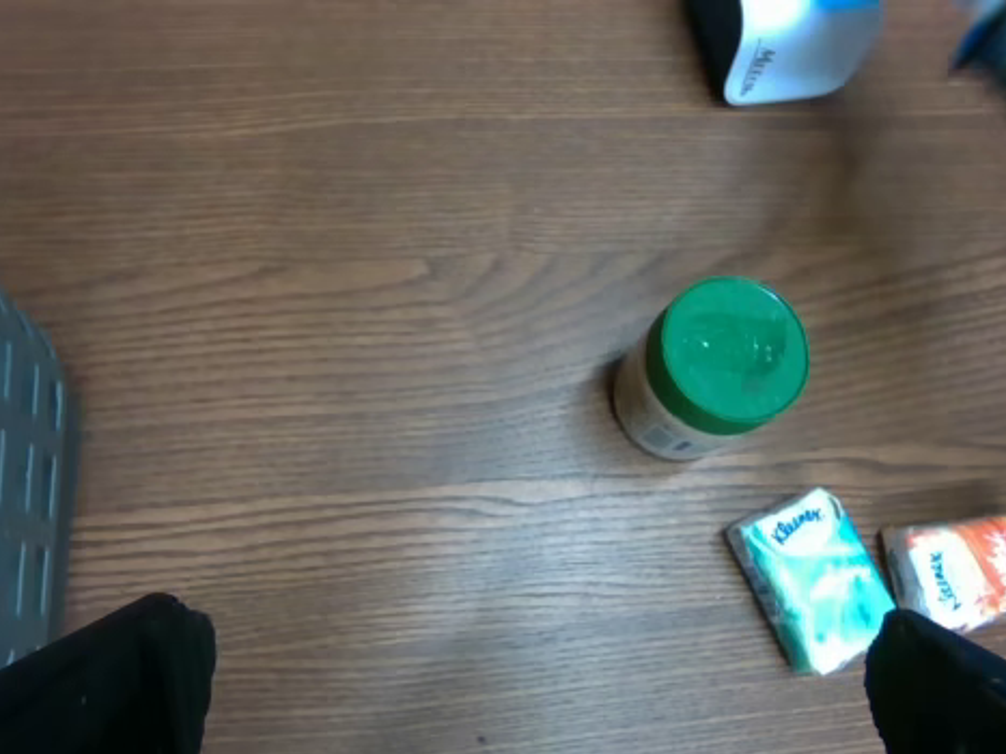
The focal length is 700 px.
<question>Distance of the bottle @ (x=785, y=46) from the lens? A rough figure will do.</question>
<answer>392 mm</answer>
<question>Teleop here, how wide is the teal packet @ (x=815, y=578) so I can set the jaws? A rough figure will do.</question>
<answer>56 mm</answer>
